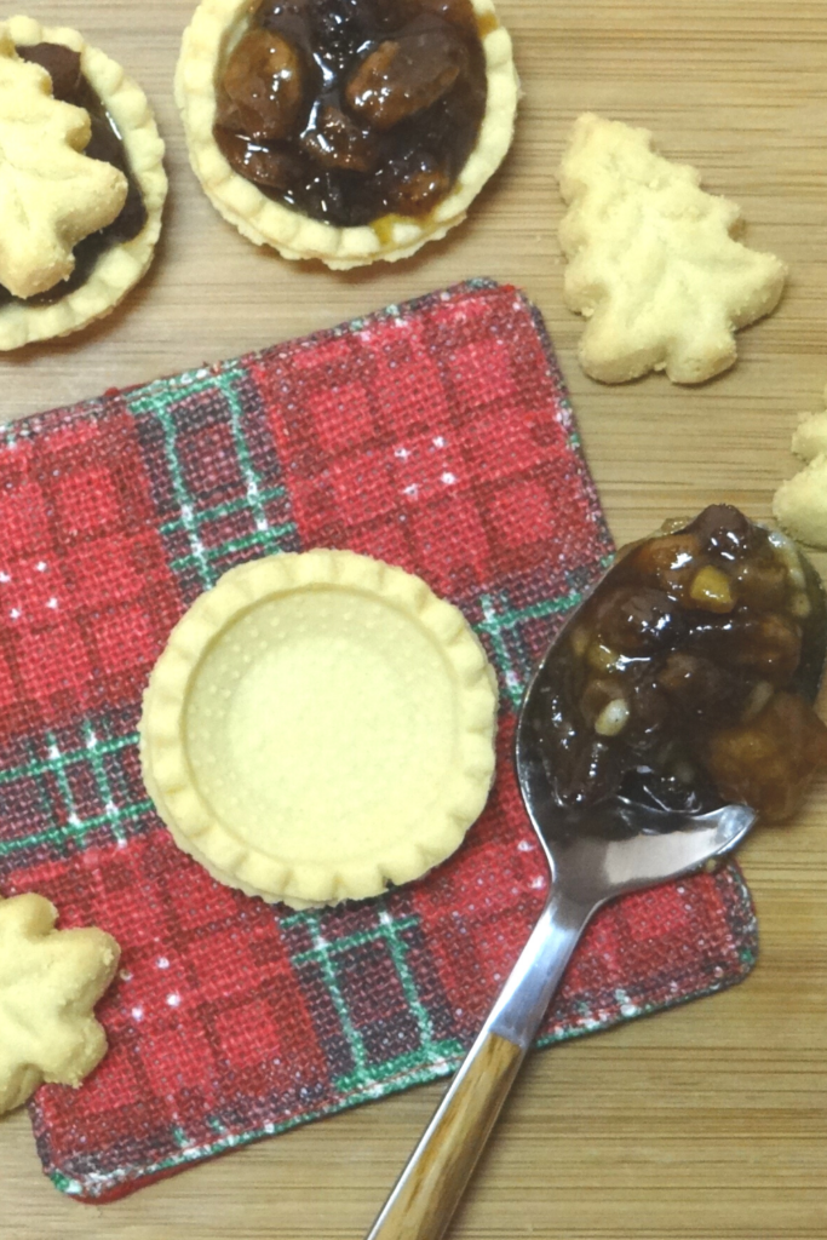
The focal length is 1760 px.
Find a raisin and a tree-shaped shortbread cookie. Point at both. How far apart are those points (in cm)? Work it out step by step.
Raisin: at (403, 78), depth ≈ 23.0 cm
Tree-shaped shortbread cookie: at (654, 260), depth ≈ 24.2 cm
Gap in the image plane ≈ 4.0 cm
Depth gap = 24.2 - 23.0 = 1.2 cm
Straight-line distance = √(gap in the image plane² + depth gap²) = √(4.0² + 1.2²) = 4.2 cm
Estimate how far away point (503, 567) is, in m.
0.242
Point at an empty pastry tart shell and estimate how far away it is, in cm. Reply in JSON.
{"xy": [314, 751], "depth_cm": 23.4}
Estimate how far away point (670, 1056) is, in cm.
24.1
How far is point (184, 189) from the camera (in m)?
0.250
